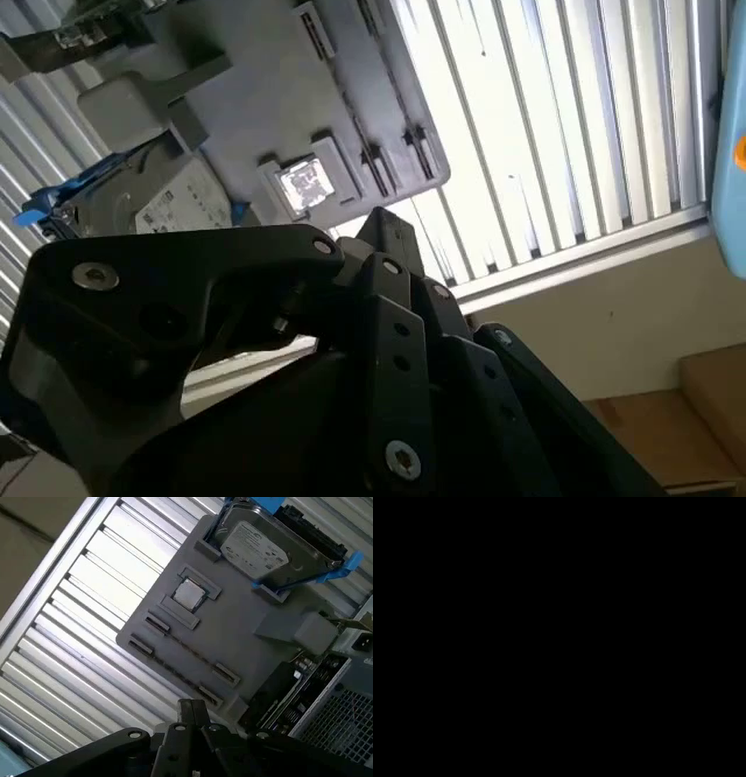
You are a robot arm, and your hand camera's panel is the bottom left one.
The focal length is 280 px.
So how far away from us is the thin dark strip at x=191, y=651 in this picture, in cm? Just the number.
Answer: 36.8
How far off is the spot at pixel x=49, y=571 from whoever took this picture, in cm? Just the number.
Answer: 35.7
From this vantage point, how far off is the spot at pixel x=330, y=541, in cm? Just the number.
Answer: 22.3
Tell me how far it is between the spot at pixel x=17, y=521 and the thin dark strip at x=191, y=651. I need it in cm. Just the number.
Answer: 103.5
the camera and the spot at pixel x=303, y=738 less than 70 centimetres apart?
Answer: yep
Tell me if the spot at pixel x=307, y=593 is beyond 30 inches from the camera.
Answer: nope
